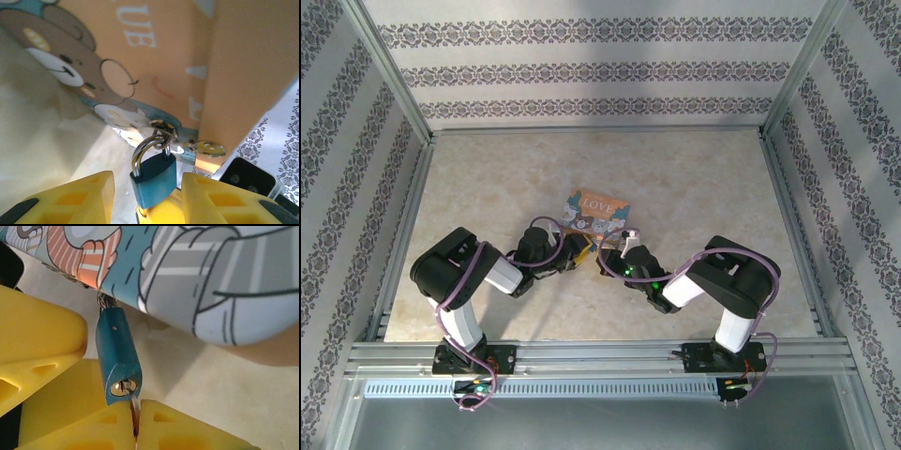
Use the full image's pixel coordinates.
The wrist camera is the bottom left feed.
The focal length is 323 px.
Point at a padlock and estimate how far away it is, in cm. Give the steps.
Position in the image: (117, 346)
Endpoints: (98, 355), (135, 349)
Apparent span = √((135 - 98)² + (355 - 349)²) = 37 px
True span ≈ 1.3 cm
Depth = focal length · true span / apparent span = 323 · 1.3 / 37 = 11.3 cm
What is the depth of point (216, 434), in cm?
7.2
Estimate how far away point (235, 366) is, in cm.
12.0
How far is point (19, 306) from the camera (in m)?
0.096
